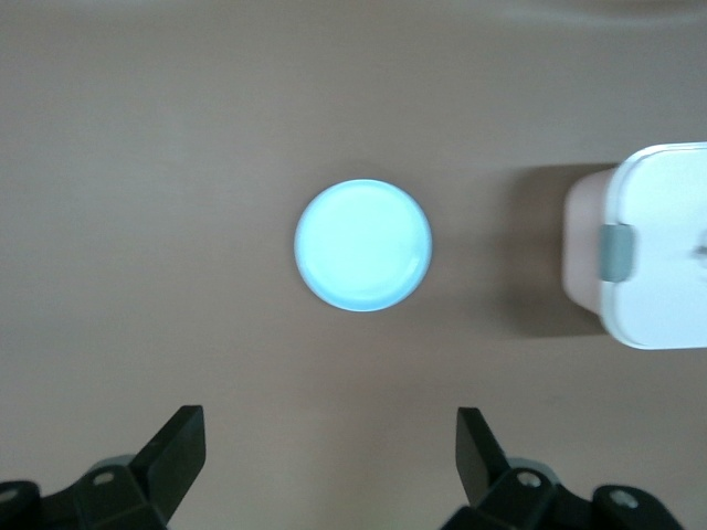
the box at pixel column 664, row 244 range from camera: 48.5 cm
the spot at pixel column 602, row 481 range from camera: 70.1 cm
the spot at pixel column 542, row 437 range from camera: 68.2 cm
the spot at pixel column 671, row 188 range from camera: 47.5 cm
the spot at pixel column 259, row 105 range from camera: 58.2 cm
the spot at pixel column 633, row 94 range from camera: 61.1 cm
